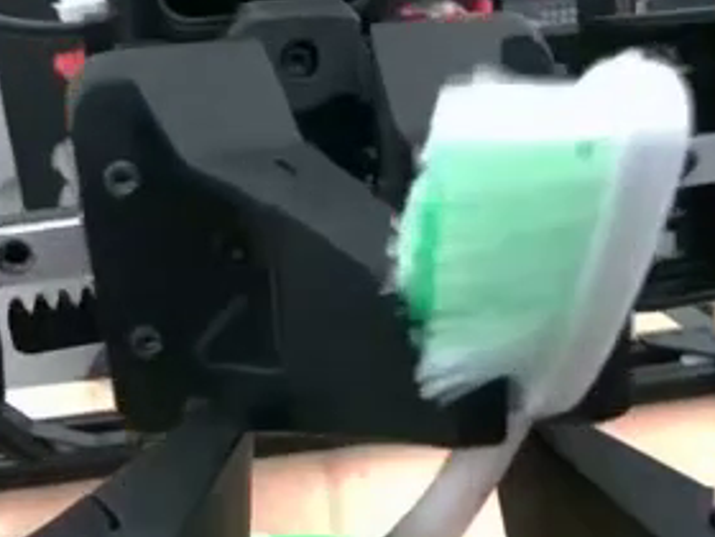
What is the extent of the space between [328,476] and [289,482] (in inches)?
1.03

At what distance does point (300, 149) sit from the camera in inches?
4.47

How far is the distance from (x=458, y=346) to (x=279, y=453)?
53.9 centimetres

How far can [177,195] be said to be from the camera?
0.389ft

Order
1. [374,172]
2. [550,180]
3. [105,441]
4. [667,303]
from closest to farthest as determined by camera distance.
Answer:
[550,180], [374,172], [667,303], [105,441]

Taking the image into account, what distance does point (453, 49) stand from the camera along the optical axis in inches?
5.32

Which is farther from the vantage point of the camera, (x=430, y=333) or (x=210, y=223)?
(x=210, y=223)

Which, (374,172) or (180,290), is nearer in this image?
(180,290)

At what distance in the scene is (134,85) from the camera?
4.60 inches

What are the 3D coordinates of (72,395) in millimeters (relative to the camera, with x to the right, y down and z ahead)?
(-250, 111, 695)

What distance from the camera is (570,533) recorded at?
83 mm

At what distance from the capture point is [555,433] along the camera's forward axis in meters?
0.091

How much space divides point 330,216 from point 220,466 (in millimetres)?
31

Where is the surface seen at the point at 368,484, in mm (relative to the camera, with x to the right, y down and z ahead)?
(6, 141, 535)

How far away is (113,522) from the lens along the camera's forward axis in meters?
0.066

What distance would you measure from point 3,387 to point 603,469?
0.108m

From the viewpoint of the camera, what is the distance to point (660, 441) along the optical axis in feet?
1.802

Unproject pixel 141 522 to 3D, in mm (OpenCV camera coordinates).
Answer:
(-18, 21, 66)

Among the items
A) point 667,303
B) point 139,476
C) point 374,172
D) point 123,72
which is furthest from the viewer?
point 667,303

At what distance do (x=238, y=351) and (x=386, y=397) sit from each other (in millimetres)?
43

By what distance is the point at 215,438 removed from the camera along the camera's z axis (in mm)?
87

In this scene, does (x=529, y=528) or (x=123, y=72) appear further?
(x=123, y=72)

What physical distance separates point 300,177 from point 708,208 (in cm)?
10.4
